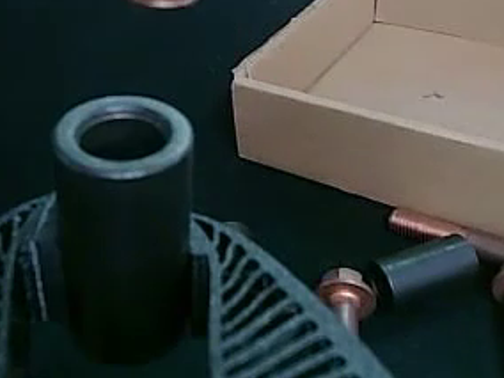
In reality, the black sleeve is 2 cm wide.
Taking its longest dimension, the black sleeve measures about 4 cm.
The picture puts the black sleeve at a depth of 10 cm.
